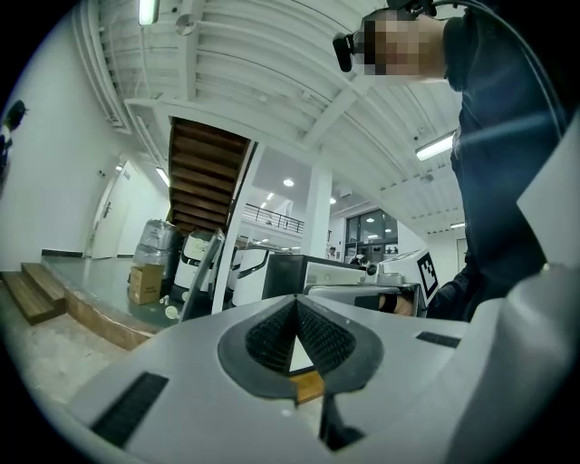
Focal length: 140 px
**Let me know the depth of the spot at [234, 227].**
142.2cm

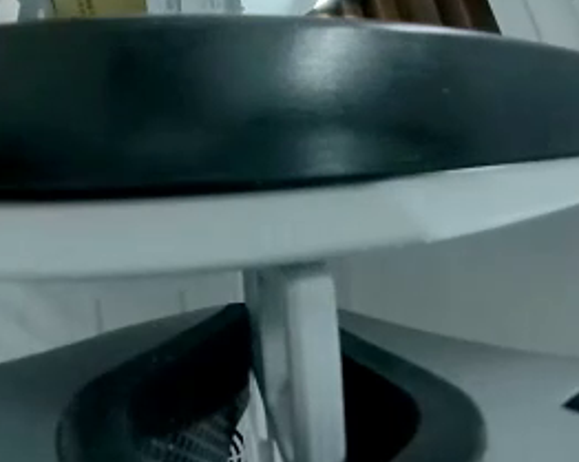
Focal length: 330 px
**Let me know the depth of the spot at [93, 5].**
127.4cm

